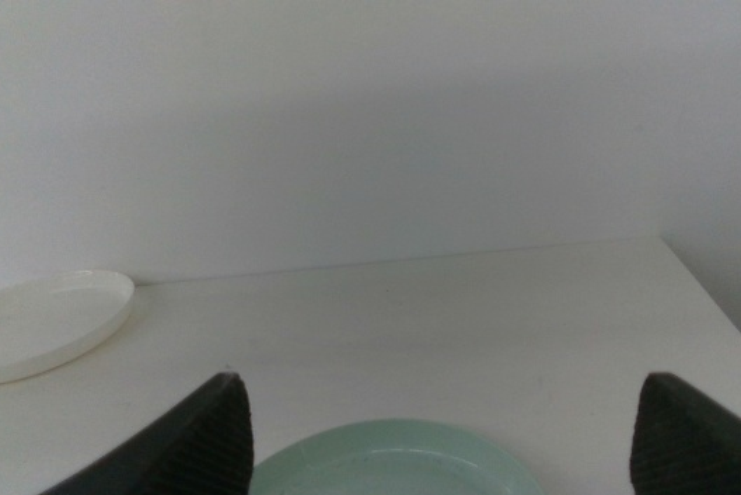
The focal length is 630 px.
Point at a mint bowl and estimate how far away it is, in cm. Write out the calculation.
Position in the image: (397, 463)
Edge pixels: (264, 462), (520, 462)
Apparent size = 520 - 264 = 256 px
Physical size: about 15.0 cm
Depth = focal length * physical size / apparent size = 630 * 15.0 / 256 = 36.9 cm
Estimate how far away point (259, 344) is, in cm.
54.1
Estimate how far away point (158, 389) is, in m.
0.494
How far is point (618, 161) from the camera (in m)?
0.617
